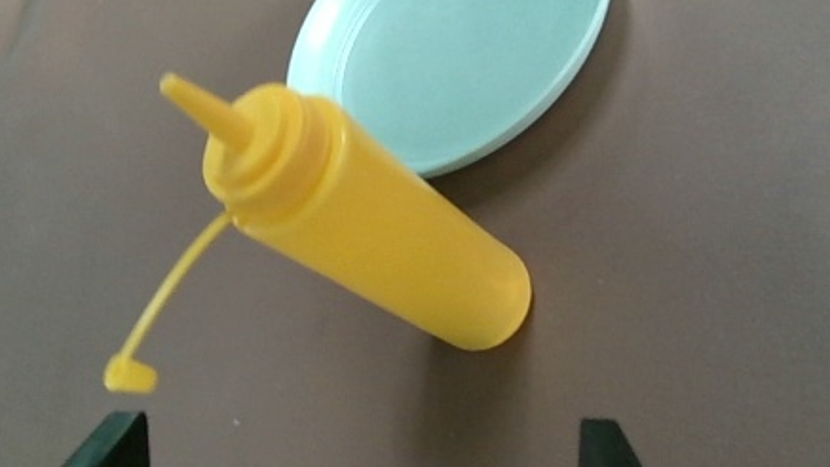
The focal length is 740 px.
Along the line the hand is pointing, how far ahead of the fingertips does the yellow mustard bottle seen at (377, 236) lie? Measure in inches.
2.9 inches
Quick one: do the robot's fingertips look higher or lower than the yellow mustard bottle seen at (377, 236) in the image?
lower
